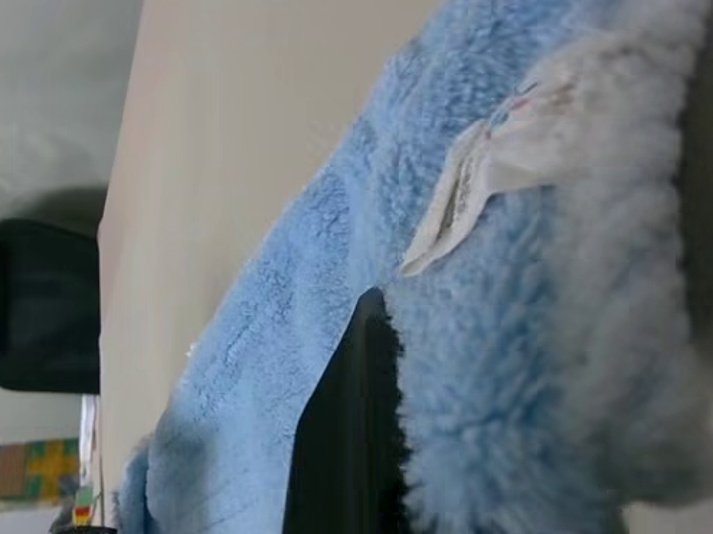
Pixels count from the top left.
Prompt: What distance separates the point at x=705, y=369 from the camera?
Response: 4.0 inches

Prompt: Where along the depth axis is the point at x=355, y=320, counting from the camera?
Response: 2.9 inches

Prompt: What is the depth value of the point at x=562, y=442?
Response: 2.7 inches

